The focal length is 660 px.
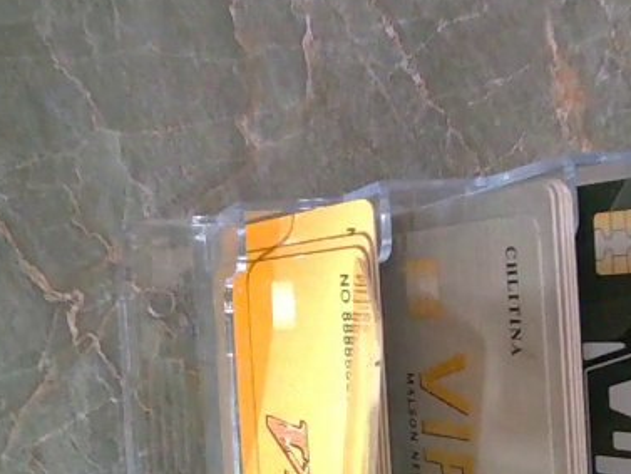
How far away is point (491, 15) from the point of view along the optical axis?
0.208 meters

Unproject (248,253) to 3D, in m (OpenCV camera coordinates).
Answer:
(-0.015, 0.004, 0.151)

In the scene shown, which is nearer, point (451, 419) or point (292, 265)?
point (451, 419)

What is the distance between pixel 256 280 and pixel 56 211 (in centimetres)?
6.7

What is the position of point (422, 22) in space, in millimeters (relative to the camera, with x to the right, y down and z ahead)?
(33, -65, 204)

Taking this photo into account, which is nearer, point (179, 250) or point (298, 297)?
point (298, 297)

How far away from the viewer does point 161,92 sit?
189mm

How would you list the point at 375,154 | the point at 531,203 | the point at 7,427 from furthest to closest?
the point at 375,154 → the point at 7,427 → the point at 531,203

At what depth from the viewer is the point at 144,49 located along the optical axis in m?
0.190

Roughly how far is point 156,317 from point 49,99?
6.5 cm

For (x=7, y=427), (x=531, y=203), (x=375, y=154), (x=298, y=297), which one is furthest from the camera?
(x=375, y=154)

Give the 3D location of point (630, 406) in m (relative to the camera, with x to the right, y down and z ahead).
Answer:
(0.054, 0.029, 0.106)

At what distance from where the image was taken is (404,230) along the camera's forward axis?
0.126 metres

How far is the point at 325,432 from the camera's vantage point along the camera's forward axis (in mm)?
127

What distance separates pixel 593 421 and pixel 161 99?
0.140 metres

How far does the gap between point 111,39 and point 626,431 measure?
16.2 cm

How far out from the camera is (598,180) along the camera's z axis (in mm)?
113

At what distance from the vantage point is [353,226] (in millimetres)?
122

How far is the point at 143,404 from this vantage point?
0.590ft

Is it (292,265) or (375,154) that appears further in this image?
(375,154)

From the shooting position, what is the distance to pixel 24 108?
18.3 centimetres

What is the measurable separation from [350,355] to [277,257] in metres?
0.031

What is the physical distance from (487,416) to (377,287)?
0.030m
